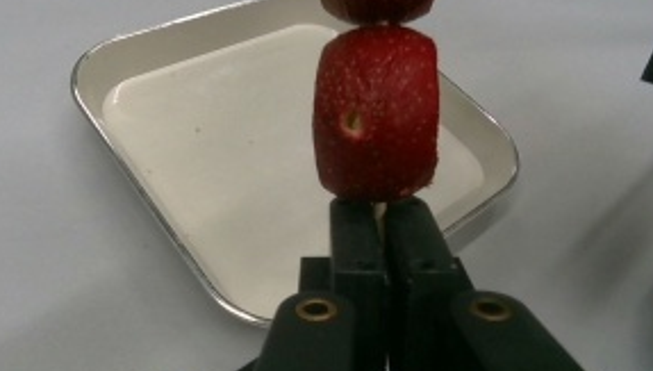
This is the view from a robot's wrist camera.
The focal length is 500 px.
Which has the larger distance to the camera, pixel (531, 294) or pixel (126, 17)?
Pixel (126, 17).
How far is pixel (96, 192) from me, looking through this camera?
Roughly 186mm.
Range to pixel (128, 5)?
Roughly 255mm.
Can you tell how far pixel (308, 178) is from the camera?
Roughly 206mm.
